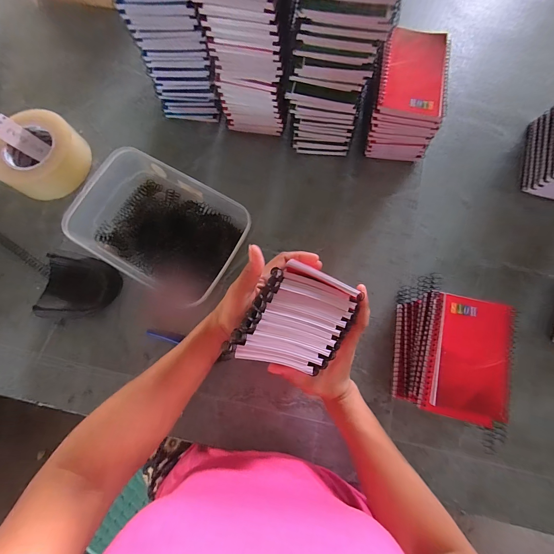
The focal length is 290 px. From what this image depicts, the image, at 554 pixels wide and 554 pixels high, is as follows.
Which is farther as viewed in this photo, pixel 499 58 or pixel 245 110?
pixel 499 58

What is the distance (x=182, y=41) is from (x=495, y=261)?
53.7 centimetres

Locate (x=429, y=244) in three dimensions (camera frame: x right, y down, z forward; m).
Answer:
(0.230, -0.049, 0.440)

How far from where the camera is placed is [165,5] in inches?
13.47

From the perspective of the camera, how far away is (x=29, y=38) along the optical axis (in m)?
0.574

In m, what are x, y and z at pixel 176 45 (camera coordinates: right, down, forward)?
(-0.135, -0.310, 0.389)

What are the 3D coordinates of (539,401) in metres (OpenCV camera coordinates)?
(0.358, 0.170, 0.397)

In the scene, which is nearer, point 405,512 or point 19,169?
point 405,512

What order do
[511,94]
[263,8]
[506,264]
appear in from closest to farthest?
[263,8]
[506,264]
[511,94]

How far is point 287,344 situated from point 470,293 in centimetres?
30.8

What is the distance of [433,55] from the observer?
393mm

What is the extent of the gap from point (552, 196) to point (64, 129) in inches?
29.72

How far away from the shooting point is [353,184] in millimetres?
476

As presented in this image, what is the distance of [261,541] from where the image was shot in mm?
196

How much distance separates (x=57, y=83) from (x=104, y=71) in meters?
0.086

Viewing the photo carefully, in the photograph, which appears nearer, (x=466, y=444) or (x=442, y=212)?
(x=466, y=444)

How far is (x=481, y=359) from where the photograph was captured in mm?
332

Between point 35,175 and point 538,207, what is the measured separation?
786mm

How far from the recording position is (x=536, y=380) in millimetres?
395

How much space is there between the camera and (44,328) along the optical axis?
1.446 feet

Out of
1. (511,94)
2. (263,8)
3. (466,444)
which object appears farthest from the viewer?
(511,94)

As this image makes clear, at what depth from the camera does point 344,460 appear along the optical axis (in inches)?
15.39

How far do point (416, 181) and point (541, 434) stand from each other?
39.7 centimetres
